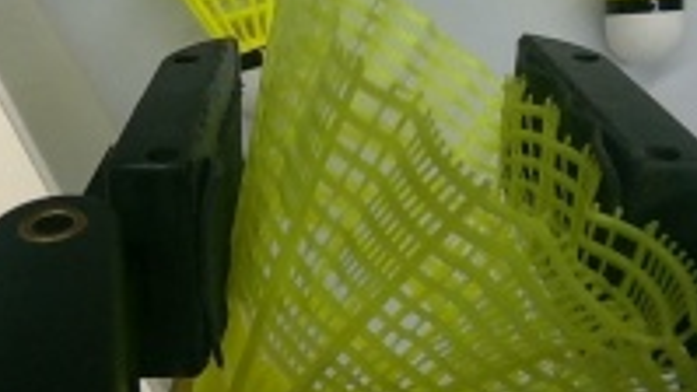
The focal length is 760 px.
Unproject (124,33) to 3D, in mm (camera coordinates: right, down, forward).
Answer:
(-81, -59, 269)

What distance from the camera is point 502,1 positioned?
10.95 inches

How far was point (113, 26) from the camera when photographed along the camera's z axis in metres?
0.269

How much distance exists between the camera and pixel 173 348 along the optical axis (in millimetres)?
85

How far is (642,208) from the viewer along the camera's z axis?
0.081m

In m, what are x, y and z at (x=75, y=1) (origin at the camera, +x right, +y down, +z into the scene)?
(-0.100, -0.071, 0.268)

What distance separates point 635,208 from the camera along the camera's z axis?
82mm

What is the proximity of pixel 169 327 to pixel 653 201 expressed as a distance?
0.054 metres

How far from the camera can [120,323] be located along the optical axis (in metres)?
0.065

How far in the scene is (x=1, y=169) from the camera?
0.261 metres

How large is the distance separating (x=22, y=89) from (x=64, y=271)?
0.072 meters

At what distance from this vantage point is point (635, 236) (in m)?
0.081

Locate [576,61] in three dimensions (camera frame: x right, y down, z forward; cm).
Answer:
(3.2, -1.9, 10.5)

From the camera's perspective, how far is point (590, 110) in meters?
0.094
